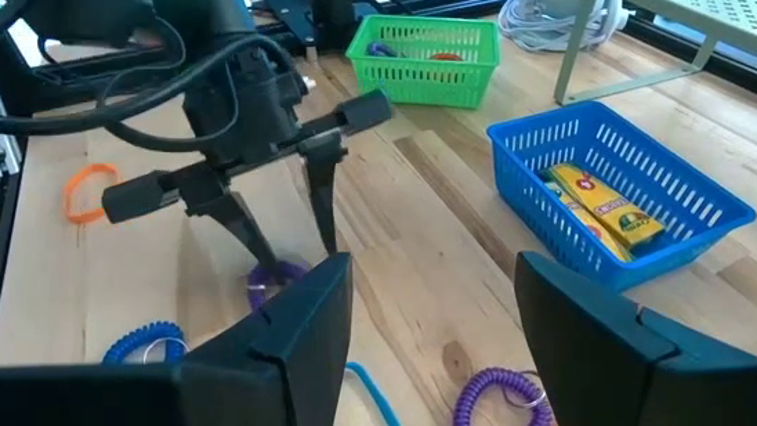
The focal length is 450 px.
Aiming the tool tip at the purple coil @ [493, 376] without moving forward requires 0.042 metres right and 0.131 metres down.
Looking through the camera, the blue basket @ [579, 134] is about 0.387 metres away.
With the gripper as reference, the blue basket @ [579, 134] sits to the right.
To be level with the purple coil @ [493, 376], the gripper must still advance 0.103 metres.
The distance between the lens and the green plastic basket @ [416, 79] is 0.457 metres.
